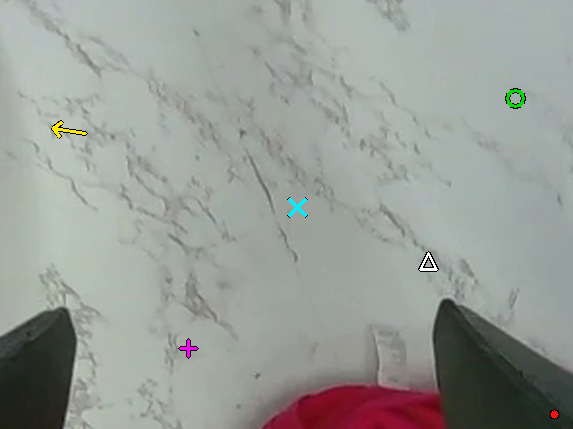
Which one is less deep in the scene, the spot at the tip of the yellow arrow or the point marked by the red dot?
point marked by the red dot
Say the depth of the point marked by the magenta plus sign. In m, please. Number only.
0.481
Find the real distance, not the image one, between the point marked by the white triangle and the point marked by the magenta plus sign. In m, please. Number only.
0.176
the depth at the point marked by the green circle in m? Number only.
0.582
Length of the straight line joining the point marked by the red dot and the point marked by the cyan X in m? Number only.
0.433
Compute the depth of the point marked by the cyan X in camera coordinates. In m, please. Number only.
0.522
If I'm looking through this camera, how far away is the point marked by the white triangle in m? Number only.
0.529
